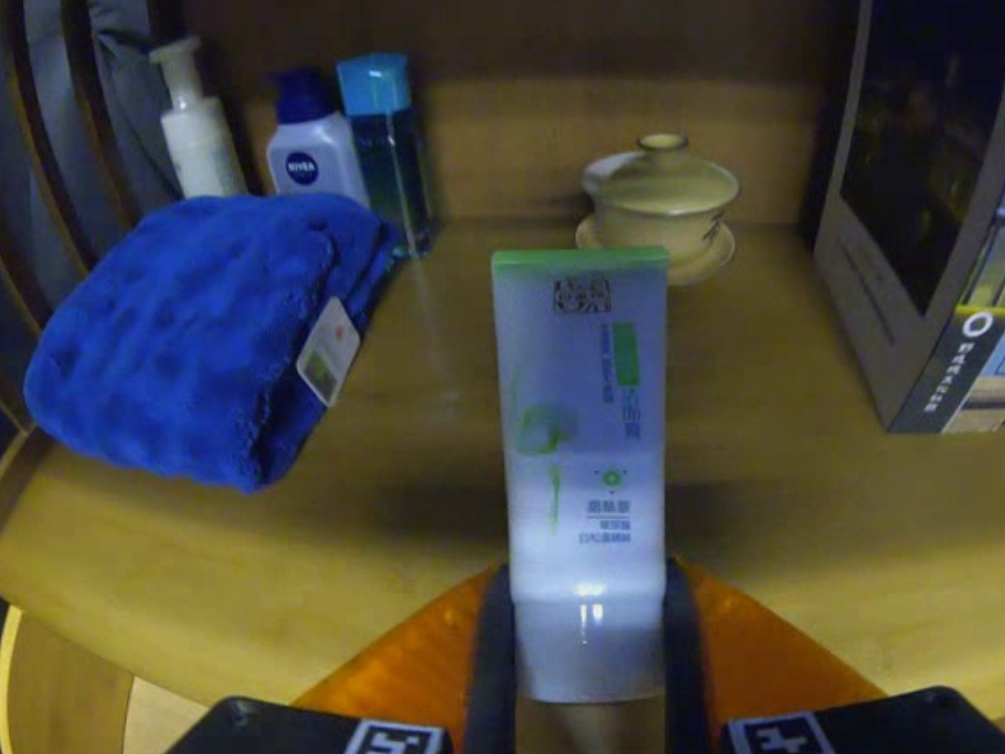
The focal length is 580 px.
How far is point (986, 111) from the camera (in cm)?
14.8
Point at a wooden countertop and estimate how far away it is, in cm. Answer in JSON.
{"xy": [859, 519], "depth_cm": 20.0}
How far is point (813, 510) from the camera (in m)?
0.20
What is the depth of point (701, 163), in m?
0.30
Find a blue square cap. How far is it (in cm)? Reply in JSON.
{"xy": [378, 84], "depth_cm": 27.5}
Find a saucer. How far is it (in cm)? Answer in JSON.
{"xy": [710, 262], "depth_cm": 31.5}
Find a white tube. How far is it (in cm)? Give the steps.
Pixel: (578, 446)
Endpoints: (506, 475), (661, 475)
Apparent span = 661 - 506 = 155 px
Physical span ~ 3.3 cm
Distance from the camera = focal length * physical span / apparent span = 580 * 3.3 / 155 = 12.3 cm
